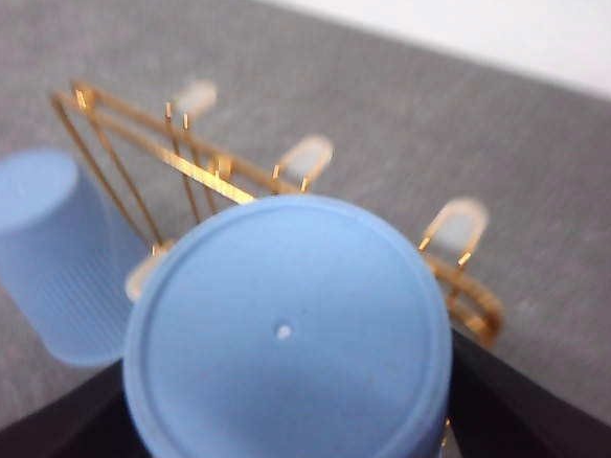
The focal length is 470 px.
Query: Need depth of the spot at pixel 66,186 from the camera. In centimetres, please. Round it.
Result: 23
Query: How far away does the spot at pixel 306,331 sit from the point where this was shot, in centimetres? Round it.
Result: 8
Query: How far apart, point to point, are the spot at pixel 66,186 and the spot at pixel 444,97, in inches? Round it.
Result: 15
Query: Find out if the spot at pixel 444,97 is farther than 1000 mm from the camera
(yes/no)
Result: no
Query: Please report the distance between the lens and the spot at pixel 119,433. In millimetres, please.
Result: 91
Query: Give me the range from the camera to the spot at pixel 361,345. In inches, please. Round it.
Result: 3
